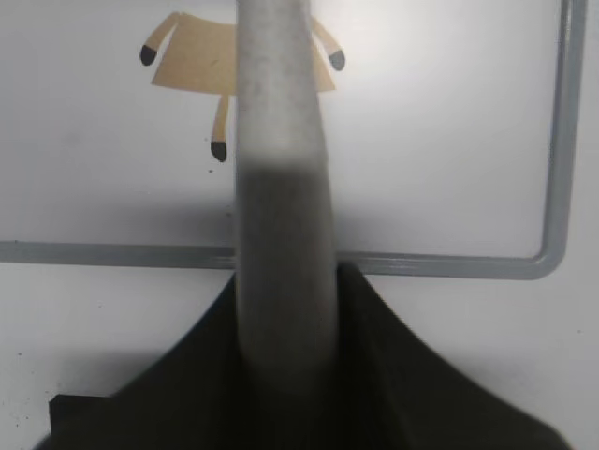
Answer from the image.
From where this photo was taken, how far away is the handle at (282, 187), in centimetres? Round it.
8 cm or so.
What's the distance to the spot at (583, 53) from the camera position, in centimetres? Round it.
Somewhere near 14 cm.
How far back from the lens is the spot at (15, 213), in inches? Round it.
Looks like 7 in.
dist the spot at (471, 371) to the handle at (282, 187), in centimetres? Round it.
roughly 12 cm
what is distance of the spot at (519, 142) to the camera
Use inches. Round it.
That's 6 in.
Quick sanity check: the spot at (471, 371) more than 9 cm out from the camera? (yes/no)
Yes
